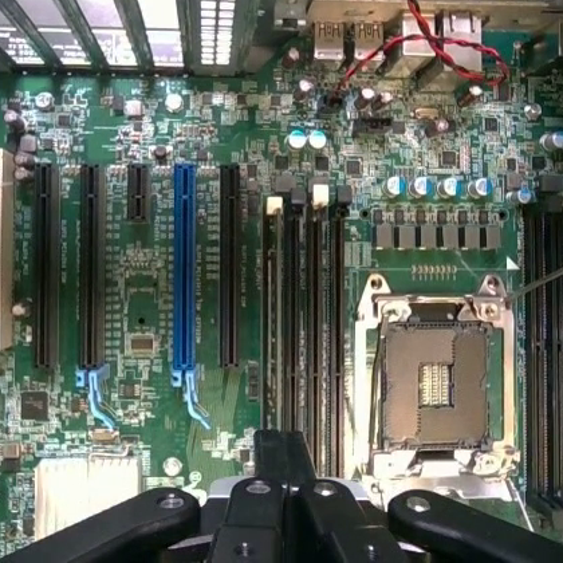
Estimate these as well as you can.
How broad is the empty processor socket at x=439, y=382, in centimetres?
4.7
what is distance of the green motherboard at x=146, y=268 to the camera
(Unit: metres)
0.240
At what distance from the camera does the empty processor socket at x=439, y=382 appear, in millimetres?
245
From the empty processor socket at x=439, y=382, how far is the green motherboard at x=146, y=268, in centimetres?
14.5
